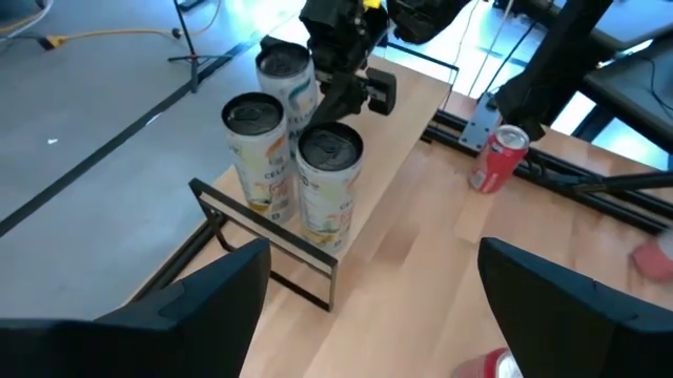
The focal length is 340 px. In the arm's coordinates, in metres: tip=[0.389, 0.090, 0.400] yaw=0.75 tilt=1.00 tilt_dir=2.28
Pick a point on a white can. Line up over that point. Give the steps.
White can: pixel (286, 71)
Going straight down, the gripper lands: below the picture
Gap right in the picture ≈ -0.057 m
Gap up in the picture ≈ 0.243 m
Picture right, in the arm's axes = (cos(yaw), sin(yaw)) = (cos(0.75), sin(0.75)) = (0.732, 0.682)
Picture up, in the arm's axes = (-sin(yaw), cos(yaw)) = (-0.682, 0.732)
Move = gap right · picture right + gap up · picture up = -0.057 · (0.732, 0.682) + 0.243 · (-0.682, 0.732) = (-0.207, 0.139) m
New position = tip + move = (0.389, 0.090) + (-0.207, 0.139) = (0.182, 0.229) m
Distance to move = √((-0.207)² + 0.139²) = 0.249 m
Already lined up (within 0.02 m)? 0.249 ≥ 0.02, so no
